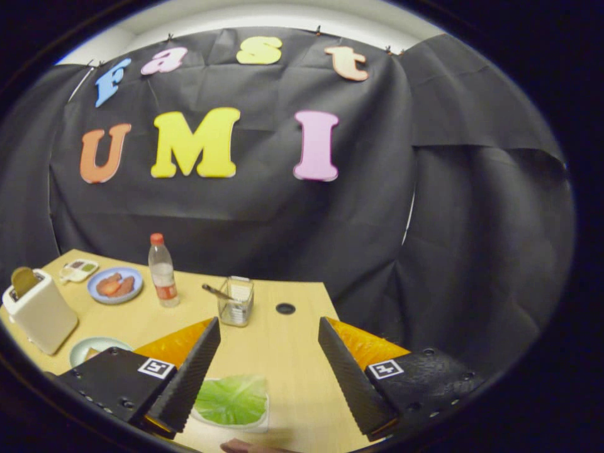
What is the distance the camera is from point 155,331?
0.314 metres

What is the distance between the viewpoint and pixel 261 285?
2.024 feet

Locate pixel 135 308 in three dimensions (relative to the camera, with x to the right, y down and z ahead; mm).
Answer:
(-433, 255, 357)

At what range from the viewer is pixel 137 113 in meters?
0.495

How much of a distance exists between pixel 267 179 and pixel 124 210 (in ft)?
2.050

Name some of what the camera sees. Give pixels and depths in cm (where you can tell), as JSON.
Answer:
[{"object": "small white dish", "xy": [78, 270]}, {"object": "utensil", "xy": [214, 291], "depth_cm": 34.4}, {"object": "white tray", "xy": [260, 423]}, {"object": "wooden table", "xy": [293, 365], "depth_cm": 32.3}, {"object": "white toaster", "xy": [41, 311]}, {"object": "red cap", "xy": [156, 239], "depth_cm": 37.1}]

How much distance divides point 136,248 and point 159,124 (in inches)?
24.05

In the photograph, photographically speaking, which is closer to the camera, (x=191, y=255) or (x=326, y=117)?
(x=326, y=117)

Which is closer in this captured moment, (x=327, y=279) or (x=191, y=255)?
(x=191, y=255)

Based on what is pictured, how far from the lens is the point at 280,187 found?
715 millimetres

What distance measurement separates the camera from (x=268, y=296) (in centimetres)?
56.9

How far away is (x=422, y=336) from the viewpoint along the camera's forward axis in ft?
1.692

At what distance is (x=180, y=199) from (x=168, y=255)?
35.0 centimetres

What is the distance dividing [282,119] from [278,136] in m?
0.082

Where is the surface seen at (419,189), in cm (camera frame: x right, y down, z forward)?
(47.0, -16.5, 68.7)

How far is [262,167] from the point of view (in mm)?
685

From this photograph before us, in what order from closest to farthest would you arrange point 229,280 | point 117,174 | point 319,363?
point 319,363
point 229,280
point 117,174

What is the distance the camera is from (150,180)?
0.609 m
